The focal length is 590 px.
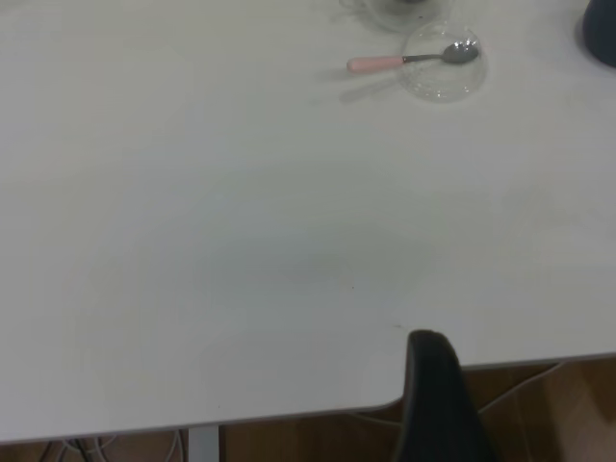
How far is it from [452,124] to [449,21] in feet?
0.423

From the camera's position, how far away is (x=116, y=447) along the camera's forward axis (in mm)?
1474

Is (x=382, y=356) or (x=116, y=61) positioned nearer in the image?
(x=382, y=356)

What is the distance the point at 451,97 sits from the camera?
58.0 cm

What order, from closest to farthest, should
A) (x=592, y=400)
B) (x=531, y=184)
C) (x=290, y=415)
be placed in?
1. (x=290, y=415)
2. (x=531, y=184)
3. (x=592, y=400)

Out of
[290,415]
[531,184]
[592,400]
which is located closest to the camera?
[290,415]

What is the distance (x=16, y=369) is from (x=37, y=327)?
1.38 inches

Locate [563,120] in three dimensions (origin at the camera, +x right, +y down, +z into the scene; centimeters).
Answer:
(23.8, -11.2, 56.9)

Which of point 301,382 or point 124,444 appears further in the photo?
point 124,444

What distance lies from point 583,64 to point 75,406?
0.563m

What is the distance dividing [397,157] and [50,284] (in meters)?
0.327

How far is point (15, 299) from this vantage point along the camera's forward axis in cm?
49.7

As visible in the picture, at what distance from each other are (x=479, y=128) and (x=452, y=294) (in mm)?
172

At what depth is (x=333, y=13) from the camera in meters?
0.631

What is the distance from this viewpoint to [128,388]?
1.531 ft

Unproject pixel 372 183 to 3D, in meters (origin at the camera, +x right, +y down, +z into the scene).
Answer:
(0.054, -0.050, 0.543)

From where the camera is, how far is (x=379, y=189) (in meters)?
0.541

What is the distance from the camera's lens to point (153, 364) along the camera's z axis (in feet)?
1.556

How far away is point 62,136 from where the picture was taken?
0.565 metres

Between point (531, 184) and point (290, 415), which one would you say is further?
point (531, 184)

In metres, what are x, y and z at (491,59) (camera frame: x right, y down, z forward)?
(0.179, -0.181, 0.602)

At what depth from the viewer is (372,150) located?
0.558 m

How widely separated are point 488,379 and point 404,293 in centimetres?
103.0
